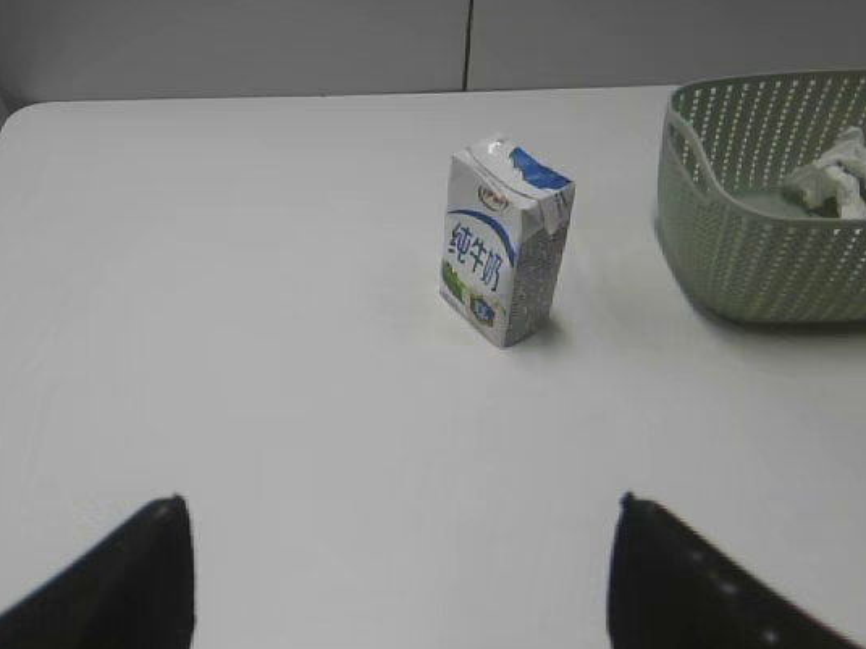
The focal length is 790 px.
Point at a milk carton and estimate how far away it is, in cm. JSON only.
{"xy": [509, 205], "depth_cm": 42.6}
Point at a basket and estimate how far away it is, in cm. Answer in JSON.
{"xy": [758, 265], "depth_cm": 44.9}
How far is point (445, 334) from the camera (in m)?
0.500
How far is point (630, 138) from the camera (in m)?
0.670
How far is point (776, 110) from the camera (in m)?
0.541
